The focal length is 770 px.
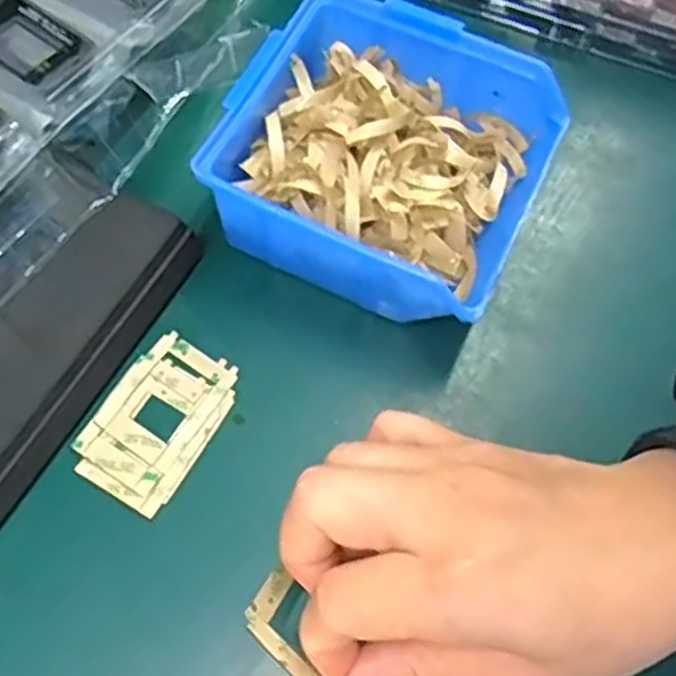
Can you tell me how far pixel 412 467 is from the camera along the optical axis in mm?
236

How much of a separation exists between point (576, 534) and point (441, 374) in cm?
13.9

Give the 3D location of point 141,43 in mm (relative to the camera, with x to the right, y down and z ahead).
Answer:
(-93, -139, 355)

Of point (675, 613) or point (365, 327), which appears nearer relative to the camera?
point (675, 613)

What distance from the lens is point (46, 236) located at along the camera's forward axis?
328 millimetres

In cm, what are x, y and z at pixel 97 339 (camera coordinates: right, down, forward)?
(-10.0, 0.0, 31.7)

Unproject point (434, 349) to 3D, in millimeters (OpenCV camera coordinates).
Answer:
(45, 5, 358)

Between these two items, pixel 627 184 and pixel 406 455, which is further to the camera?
pixel 627 184

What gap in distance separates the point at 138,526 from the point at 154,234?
0.123m

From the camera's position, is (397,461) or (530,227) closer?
(397,461)

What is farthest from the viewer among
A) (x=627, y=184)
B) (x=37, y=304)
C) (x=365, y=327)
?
(x=627, y=184)

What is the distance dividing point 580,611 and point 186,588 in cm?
16.2

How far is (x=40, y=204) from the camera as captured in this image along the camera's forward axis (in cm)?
32.3

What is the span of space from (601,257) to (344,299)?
0.129 metres

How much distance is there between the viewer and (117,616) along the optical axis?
12.04 inches

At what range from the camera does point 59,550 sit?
0.313 meters

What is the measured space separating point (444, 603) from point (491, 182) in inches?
8.05

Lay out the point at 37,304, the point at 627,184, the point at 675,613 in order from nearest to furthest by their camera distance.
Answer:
the point at 675,613 < the point at 37,304 < the point at 627,184

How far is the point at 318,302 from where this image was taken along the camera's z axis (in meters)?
0.361

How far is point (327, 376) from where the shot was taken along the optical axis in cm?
34.8

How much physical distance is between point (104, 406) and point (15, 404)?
1.58 inches

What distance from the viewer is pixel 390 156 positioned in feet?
1.099

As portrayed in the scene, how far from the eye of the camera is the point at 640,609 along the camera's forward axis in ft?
0.709
